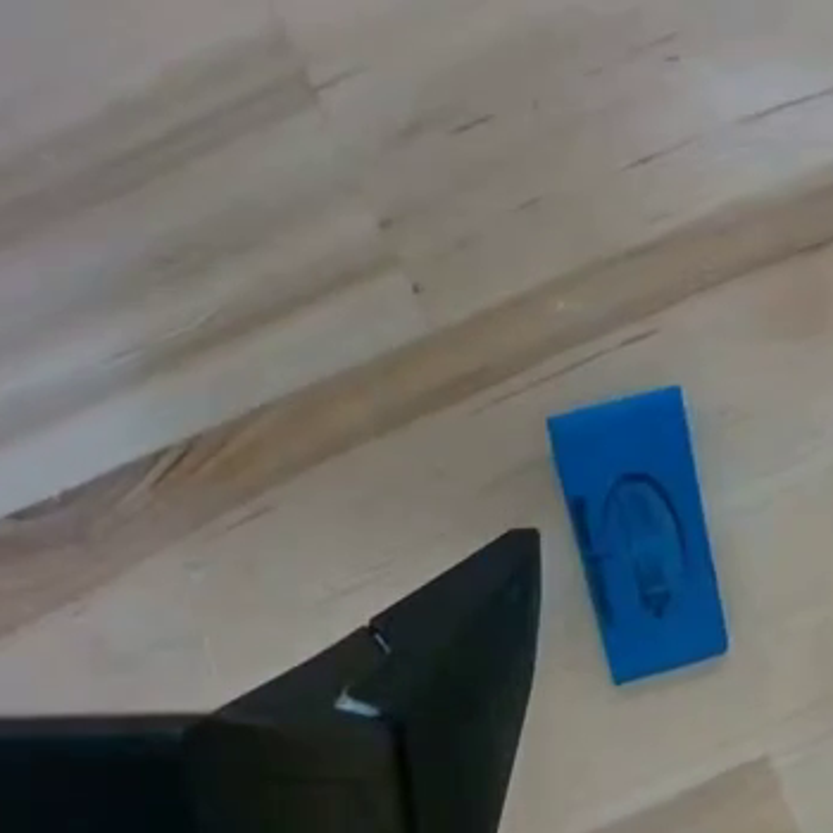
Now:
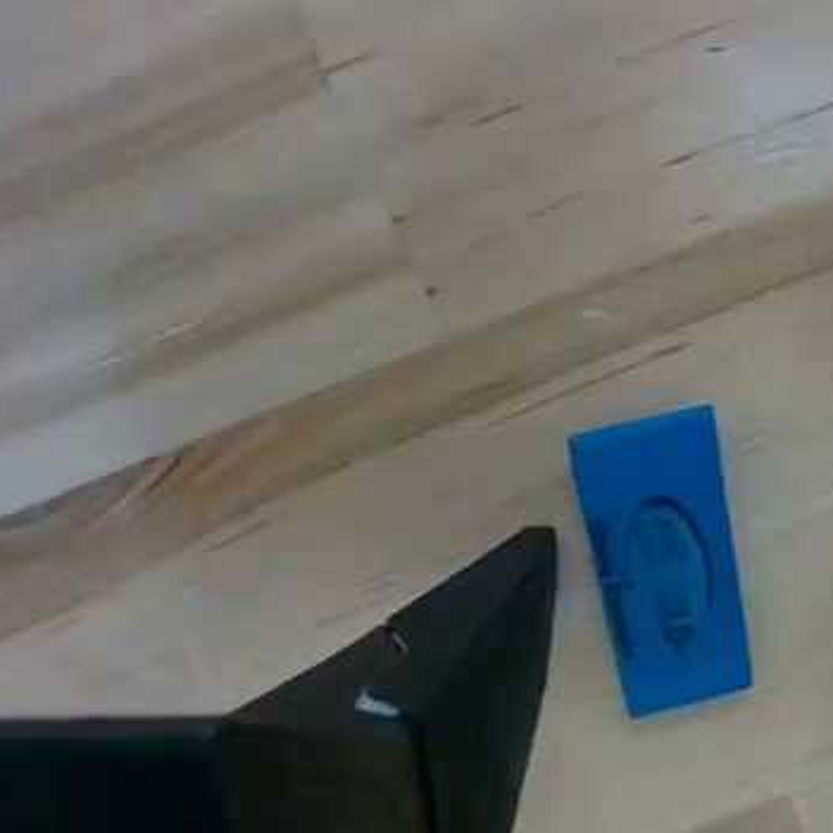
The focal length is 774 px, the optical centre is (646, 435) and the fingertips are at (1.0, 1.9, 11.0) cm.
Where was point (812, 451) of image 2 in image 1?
[775, 426]
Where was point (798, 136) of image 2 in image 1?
[750, 137]
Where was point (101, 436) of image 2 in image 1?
[120, 428]
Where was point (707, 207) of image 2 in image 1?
[667, 205]
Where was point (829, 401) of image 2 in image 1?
[789, 379]
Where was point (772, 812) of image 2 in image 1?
[751, 773]
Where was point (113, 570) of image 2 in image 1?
[127, 555]
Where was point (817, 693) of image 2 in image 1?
[791, 654]
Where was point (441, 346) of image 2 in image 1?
[427, 338]
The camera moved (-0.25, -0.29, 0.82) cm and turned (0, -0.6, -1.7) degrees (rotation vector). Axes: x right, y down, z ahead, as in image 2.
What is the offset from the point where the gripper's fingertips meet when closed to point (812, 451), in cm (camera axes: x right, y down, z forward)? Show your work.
Same point in image 1: (775, 426)
Lens distortion: small
Without the rotation = (775, 426) rotated by (0, 0.6, 1.7) degrees = (784, 430)
Disparity in x = 784 - 812 = -28 px
Pixels from centre = 784 - 646 = 138 px
Depth = (focal length * move right - pixels from centre * move ahead) / disparity = (774 * (-0.25) - 138 * 0.82) / (-28) = (-193.5 - 113.16) / (-28) = -306.66 / (-28) = 11.0 cm
Right of the camera = (x - centre x) * depth / focal length = (812 - 646) * 11.0 / 774 = 2.4 cm
Down from the camera = (y - centre y) * depth / focal length = (451 - 435) * 11.0 / 774 = 0.2 cm
From the fingertips = (right, down, depth) - fingertips = (2.4, 0.2, 11.0) - (1.0, 1.9, 11.0) = (1.4, -1.7, 0.0) cm
Between the fingers? maybe
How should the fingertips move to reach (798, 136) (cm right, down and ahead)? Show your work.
Same point in image 1: (750, 137)
Lens distortion: small
Without the rotation = (750, 137) rotated by (0, 0.6, 1.7) degrees = (767, 140)
Disparity in x = 767 - 798 = -31 px
Pixels from centre = 767 - 646 = 121 px
Depth = (focal length * move right - pixels from centre * move ahead) / disparity = (774 * (-0.25) - 121 * 0.82) / (-31) = (-193.5 - 99.22) / (-31) = -292.72 / (-31) = 9.4 cm
Right of the camera = (x - centre x) * depth / focal length = (798 - 646) * 9.4 / 774 = 1.8 cm
Down from the camera = (y - centre y) * depth / focal length = (136 - 435) * 9.4 / 774 = -3.6 cm
From the fingertips = (right, down, depth) - fingertips = (1.8, -3.6, 9.4) - (1.0, 1.9, 11.0) = (0.8, -5.5, -1.6) cm
Between the fingers? no
